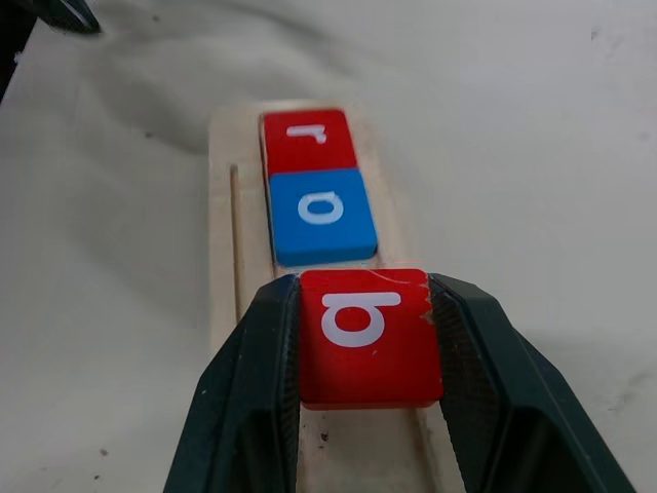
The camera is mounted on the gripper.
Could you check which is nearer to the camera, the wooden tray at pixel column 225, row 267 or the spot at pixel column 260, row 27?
The wooden tray at pixel column 225, row 267, by the look of it.

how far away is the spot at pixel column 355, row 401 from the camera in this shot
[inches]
Somewhere near 3.3 inches.

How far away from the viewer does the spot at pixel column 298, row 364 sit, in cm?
Its depth is about 8.2 centimeters.

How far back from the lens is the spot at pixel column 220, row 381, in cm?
The depth is 6.3 centimeters.

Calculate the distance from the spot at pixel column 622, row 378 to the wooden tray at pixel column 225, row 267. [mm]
Looks like 120 millimeters.

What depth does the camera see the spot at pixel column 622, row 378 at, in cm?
The depth is 11.4 centimeters.

